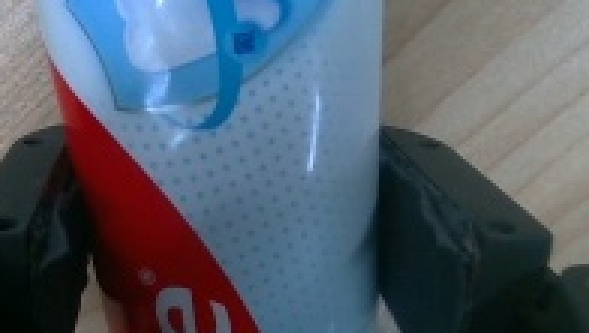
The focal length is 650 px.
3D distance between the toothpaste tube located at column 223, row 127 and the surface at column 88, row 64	0.016 m
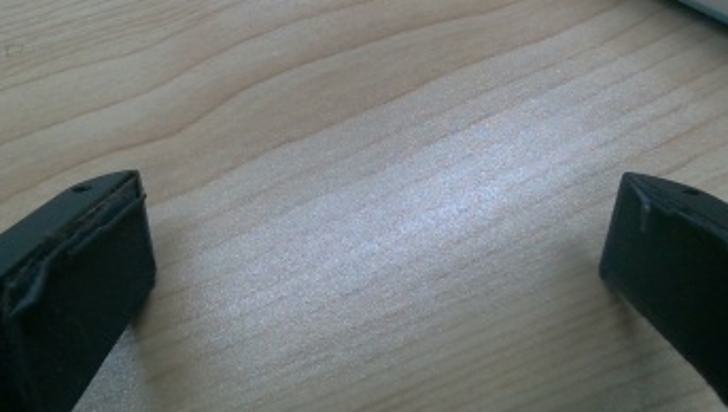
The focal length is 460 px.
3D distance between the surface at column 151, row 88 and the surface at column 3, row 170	0.039 m
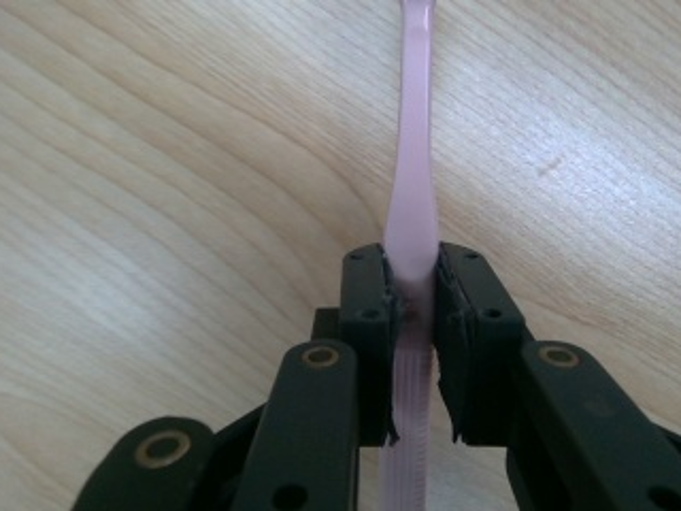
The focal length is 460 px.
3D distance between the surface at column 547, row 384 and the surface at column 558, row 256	0.078 m
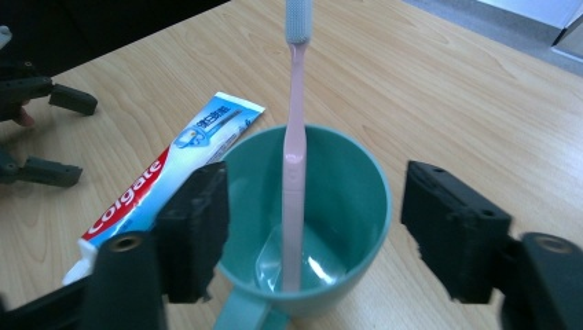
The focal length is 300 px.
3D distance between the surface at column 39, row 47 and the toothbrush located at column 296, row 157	1.185 m
